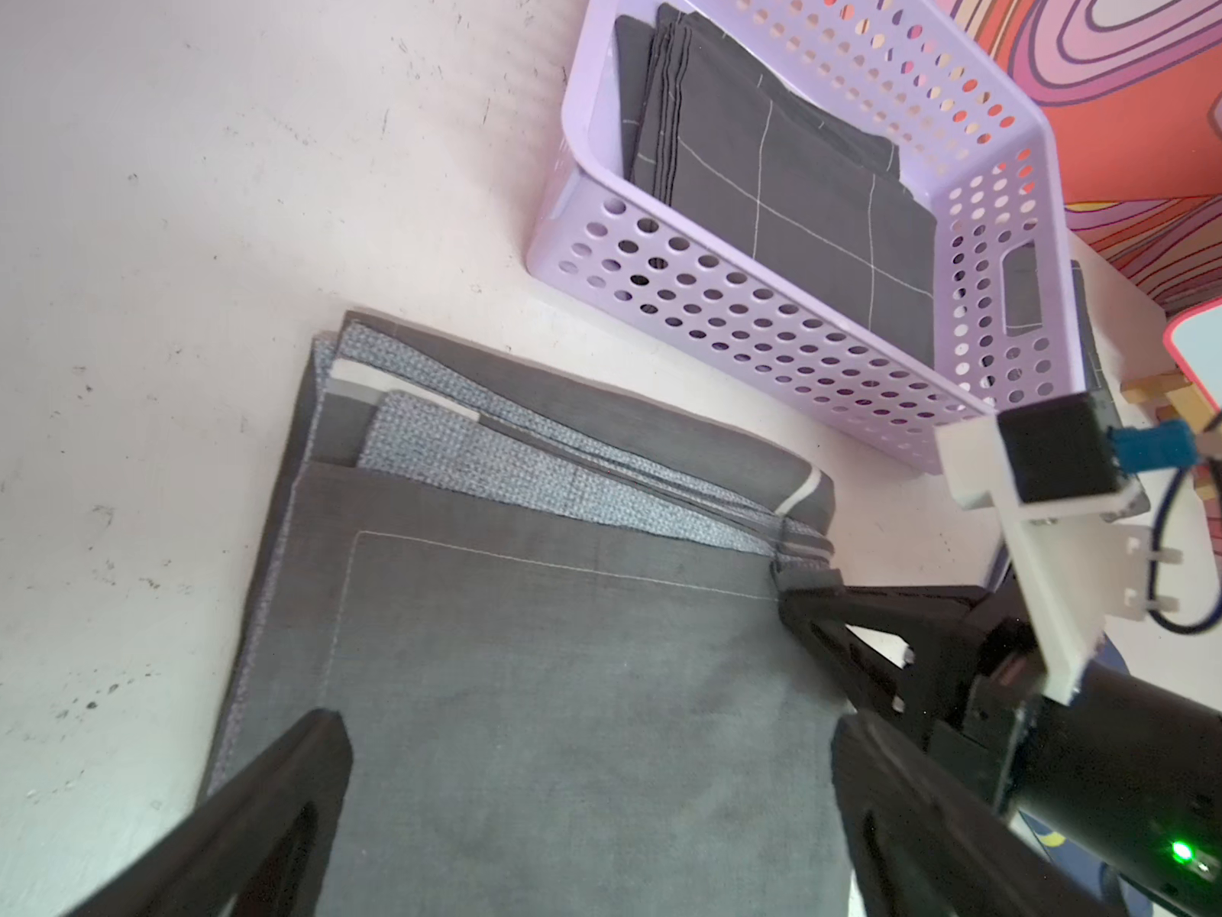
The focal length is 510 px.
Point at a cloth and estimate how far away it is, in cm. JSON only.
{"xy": [588, 708], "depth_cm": 19.9}
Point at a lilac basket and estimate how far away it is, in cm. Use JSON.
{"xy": [884, 62], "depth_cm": 34.8}
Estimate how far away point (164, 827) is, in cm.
15.4
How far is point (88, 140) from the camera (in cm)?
18.2
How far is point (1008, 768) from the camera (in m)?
0.175
